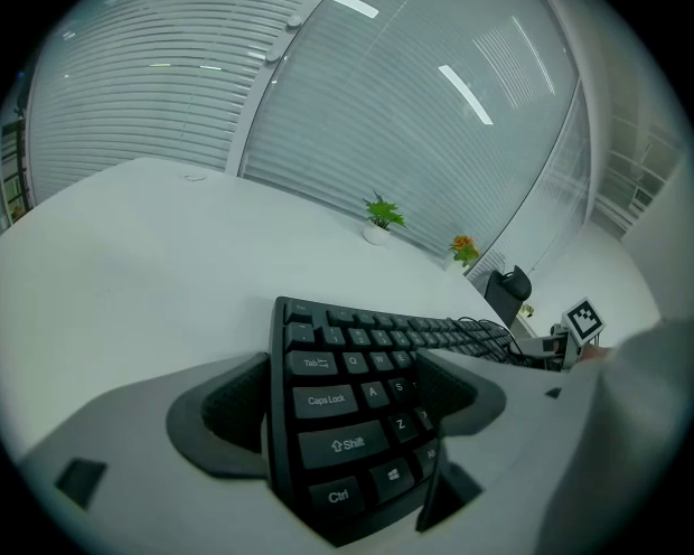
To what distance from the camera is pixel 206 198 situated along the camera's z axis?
0.22 metres

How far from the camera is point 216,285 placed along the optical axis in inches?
5.42

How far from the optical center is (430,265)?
0.54 metres

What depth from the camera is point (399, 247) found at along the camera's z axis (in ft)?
1.62

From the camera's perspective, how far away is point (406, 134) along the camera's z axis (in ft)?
1.15

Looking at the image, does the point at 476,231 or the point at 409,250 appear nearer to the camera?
the point at 409,250

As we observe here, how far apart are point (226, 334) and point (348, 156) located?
1.437 feet

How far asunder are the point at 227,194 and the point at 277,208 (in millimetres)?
100

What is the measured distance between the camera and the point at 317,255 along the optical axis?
0.853 ft

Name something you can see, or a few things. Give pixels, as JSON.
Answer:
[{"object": "cable", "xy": [495, 342]}]

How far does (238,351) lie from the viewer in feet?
0.37

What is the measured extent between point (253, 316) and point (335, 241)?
0.22 m

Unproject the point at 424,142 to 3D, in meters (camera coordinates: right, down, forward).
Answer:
(0.219, -0.375, 0.369)

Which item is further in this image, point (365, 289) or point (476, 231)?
point (476, 231)

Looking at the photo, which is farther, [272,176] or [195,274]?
[272,176]

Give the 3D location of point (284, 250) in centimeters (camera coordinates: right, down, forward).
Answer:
(-8.9, -3.9, 23.1)

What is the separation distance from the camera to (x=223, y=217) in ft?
0.69

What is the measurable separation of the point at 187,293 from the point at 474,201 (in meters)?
0.86
